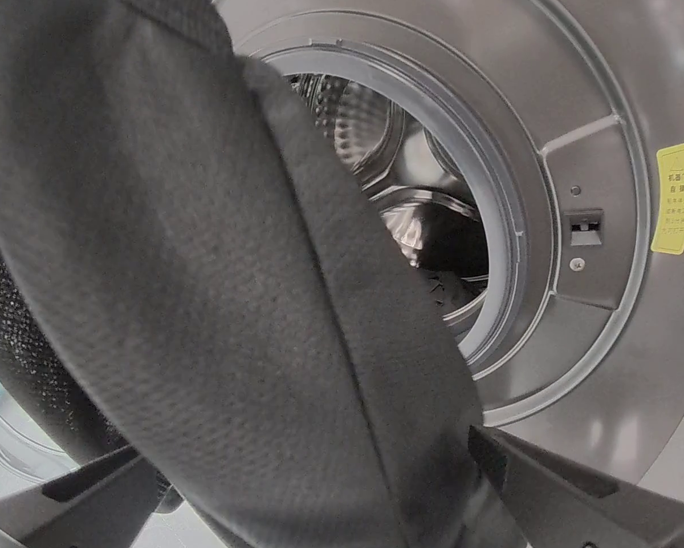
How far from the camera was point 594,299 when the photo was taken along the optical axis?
142mm

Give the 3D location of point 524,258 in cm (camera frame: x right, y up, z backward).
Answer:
(10.6, 0.9, -15.7)

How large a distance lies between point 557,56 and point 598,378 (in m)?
0.196

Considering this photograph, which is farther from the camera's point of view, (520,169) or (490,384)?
(490,384)

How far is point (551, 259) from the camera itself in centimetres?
15.0

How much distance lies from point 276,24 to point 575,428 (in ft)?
1.235

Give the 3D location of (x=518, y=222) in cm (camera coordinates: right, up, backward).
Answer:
(9.6, 2.8, -14.7)

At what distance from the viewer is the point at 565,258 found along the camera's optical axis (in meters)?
0.144

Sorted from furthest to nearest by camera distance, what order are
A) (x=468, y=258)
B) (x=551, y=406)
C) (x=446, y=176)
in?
(x=468, y=258) > (x=446, y=176) > (x=551, y=406)

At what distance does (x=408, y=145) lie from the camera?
0.429 metres

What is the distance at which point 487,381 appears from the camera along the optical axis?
0.752 feet

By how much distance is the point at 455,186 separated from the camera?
42.9cm

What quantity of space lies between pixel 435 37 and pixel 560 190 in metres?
0.099

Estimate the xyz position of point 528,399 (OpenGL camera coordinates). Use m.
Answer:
(0.153, -0.101, -0.208)

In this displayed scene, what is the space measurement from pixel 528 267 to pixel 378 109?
0.363 metres

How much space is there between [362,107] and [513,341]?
0.402m

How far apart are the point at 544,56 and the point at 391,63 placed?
0.247ft

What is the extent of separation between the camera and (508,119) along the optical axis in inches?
4.97

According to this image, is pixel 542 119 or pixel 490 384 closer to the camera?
pixel 542 119

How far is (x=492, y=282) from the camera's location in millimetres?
176

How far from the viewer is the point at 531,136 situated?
12.4 centimetres

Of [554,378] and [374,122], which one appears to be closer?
[554,378]

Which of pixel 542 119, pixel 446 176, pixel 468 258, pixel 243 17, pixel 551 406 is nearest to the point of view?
pixel 542 119
